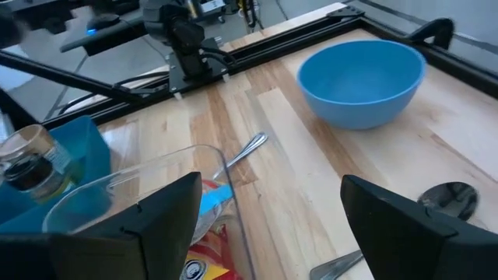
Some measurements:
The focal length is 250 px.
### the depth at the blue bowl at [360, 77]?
The z-distance from the camera to the blue bowl at [360, 77] is 14.9 inches.

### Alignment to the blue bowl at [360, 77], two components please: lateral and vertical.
The horizontal and vertical correction to target the blue bowl at [360, 77] is 6.2 inches to the right and 0.5 inches up.

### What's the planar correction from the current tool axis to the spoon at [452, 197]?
The in-plane displacement from the gripper axis to the spoon at [452, 197] amounts to 6.9 inches to the right and 2.9 inches down.

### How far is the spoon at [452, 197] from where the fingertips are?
Measured at the fingertips, my distance to the spoon at [452, 197] is 8.5 inches.

